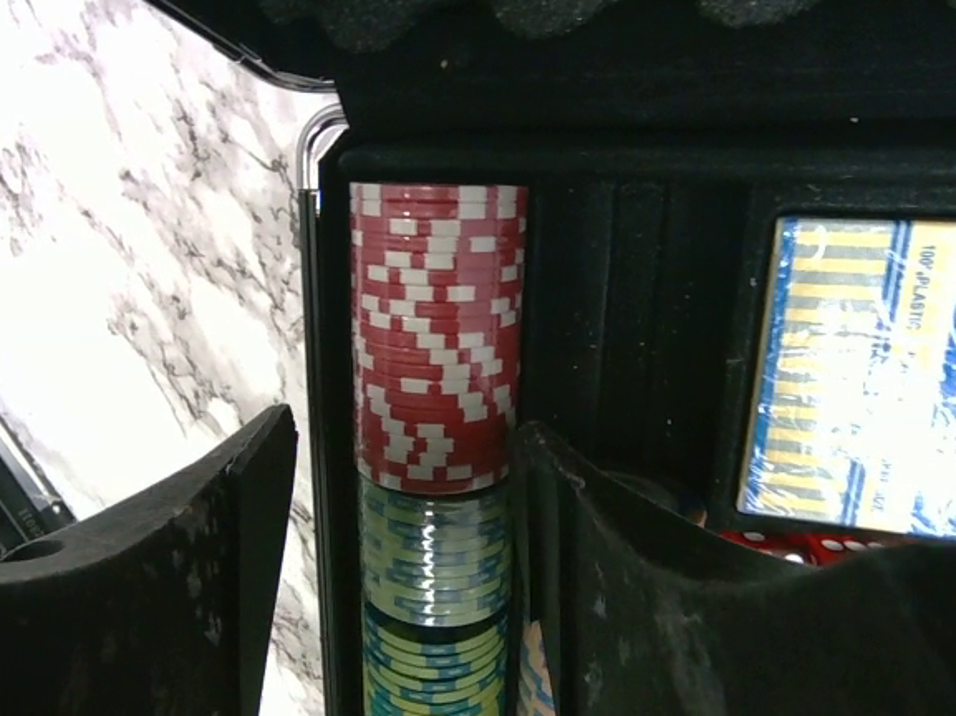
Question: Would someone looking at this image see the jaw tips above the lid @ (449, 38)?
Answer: no

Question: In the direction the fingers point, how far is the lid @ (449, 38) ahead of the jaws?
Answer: 0.044 meters

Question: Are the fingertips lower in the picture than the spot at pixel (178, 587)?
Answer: no

